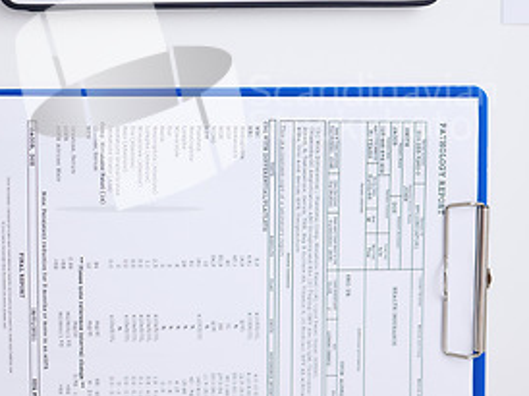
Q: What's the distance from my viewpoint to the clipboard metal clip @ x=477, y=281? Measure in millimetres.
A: That's 513 millimetres.
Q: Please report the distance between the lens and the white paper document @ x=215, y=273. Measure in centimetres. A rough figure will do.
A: The depth is 51 centimetres.
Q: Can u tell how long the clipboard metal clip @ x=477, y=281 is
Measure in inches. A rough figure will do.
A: It's 4 inches long.
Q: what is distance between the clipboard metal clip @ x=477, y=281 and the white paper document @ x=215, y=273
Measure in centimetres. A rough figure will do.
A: Best guess: 16 centimetres.
